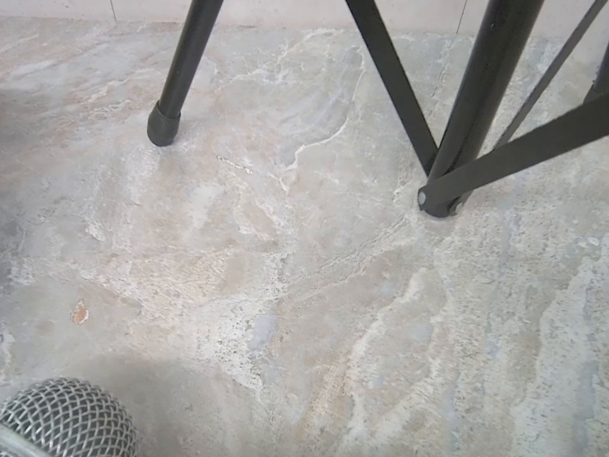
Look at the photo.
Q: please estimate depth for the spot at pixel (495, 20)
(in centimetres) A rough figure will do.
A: roughly 17cm
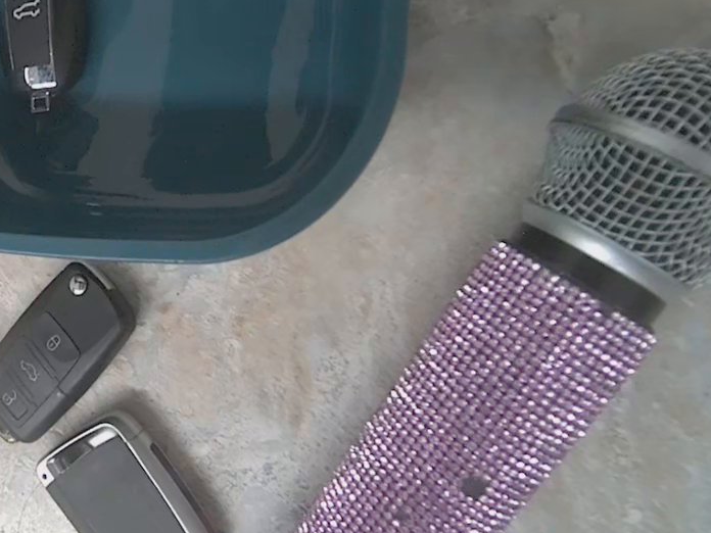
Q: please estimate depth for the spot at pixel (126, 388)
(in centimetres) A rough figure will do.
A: roughly 25cm
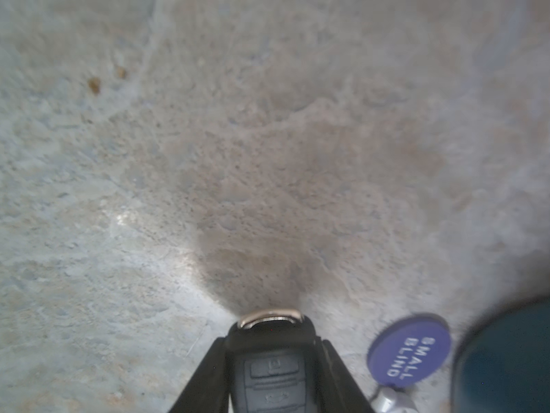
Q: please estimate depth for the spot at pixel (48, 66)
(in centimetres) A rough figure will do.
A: roughly 7cm
